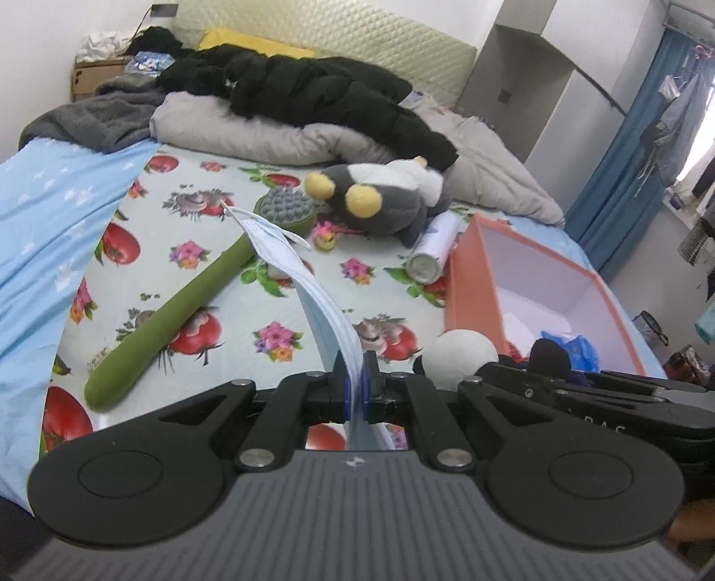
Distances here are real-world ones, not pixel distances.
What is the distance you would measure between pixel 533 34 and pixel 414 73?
79.9 centimetres

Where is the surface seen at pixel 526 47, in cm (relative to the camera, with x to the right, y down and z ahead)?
(114.2, -157.5, 162.5)

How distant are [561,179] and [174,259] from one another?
2.48 m

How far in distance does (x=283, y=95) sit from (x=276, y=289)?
0.51 meters

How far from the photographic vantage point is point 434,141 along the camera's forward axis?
2.334 ft

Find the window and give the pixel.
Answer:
(699, 147)

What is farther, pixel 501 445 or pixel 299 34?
pixel 299 34

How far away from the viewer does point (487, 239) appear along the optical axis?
55.8 centimetres

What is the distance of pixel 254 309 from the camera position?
39.8 centimetres

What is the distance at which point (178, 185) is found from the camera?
52.0cm

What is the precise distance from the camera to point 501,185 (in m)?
0.93

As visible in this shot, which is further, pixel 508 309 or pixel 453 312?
pixel 508 309

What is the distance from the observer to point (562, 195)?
7.030ft

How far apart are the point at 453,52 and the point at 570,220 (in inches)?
62.61

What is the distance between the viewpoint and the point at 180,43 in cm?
128.0

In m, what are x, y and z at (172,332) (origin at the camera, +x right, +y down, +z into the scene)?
(-0.198, 0.056, 0.318)

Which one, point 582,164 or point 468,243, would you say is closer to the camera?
point 468,243

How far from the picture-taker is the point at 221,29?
4.339ft
